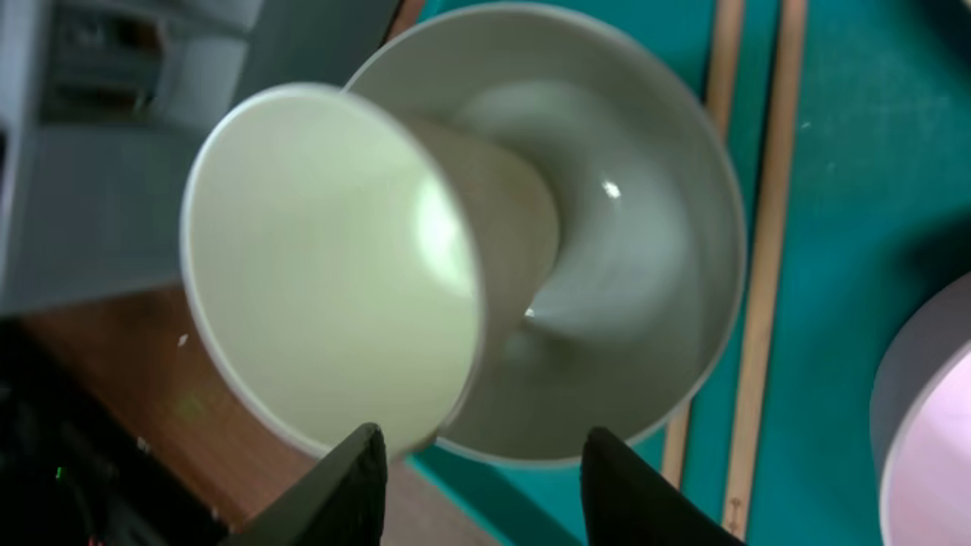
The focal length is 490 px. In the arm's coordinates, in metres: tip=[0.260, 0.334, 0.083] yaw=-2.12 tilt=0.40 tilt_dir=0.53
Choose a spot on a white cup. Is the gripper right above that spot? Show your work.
White cup: pixel (328, 332)
Where the gripper would land: (564, 319)
Offset right in the image ≈ -0.048 m
Offset up in the image ≈ 0.012 m, ignoring height (the point only appears below the landing spot because of the viewpoint)
Image right, in the arm's axes = (cos(yaw), sin(yaw)) = (cos(-2.12), sin(-2.12)) = (-0.522, -0.853)
Image up, in the arm's axes = (-sin(yaw), cos(yaw)) = (0.853, -0.522)
Move = offset right × image right + offset up × image up = -0.048 × (-0.522, -0.853) + 0.012 × (0.853, -0.522) = (0.035, 0.035) m
Goal = tip + move = (0.260, 0.334) + (0.035, 0.035) = (0.295, 0.369) m
Length of the move = √(0.035² + 0.035²) = 0.049 m
Lined up (within 0.02 m)? 0.049 ≥ 0.02, so no
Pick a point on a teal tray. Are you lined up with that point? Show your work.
Teal tray: pixel (877, 234)
Where the gripper would land: (564, 319)
Offset right in the image ≈ 0.085 m
Offset up in the image ≈ 0.035 m
Image right, in the arm's axes = (cos(yaw), sin(yaw)) = (cos(-2.12), sin(-2.12)) = (-0.522, -0.853)
Image up, in the arm's axes = (-sin(yaw), cos(yaw)) = (0.853, -0.522)
Move = offset right × image right + offset up × image up = 0.085 × (-0.522, -0.853) + 0.035 × (0.853, -0.522) = (-0.015, -0.091) m
Goal = tip + move = (0.260, 0.334) + (-0.015, -0.091) = (0.245, 0.243) m
Length of the move = √((-0.015)² + (-0.091)²) = 0.092 m
Lined up (within 0.02 m)? 0.092 ≥ 0.02, so no
